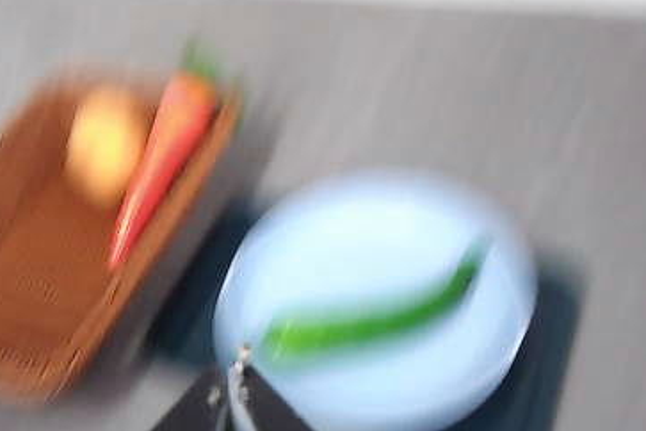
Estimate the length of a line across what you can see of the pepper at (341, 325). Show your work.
Real size ≈ 14.7 cm
Edge pixels: (268, 353), (475, 276)
Size in pixels = √((475 − 268)² + (353 − 276)²) = 221 px
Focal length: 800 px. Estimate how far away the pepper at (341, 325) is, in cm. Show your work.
Depth = focal length × real size ÷ size in pixels = 800 × 14.7 ÷ 221 = 53.2 cm
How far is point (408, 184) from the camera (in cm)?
61.8
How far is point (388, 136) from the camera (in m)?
0.659
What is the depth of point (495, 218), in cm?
57.9
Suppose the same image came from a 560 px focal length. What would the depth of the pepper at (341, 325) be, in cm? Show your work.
Depth = focal length × real size ÷ size in pixels = 560 × 14.7 ÷ 221 = 37.2 cm
